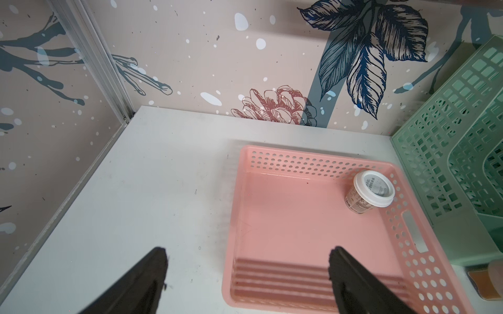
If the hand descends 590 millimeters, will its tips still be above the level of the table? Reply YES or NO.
NO.
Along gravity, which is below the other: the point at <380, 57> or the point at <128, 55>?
The point at <128, 55>.
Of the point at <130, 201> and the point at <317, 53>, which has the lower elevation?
The point at <130, 201>.
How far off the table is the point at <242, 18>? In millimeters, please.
Roughly 240 millimeters.
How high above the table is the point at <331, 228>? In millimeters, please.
Roughly 0 millimeters.
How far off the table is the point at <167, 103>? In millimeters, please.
Roughly 17 millimeters.
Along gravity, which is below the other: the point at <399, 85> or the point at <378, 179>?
The point at <378, 179>.
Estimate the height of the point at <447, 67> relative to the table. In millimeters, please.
Roughly 194 millimeters.
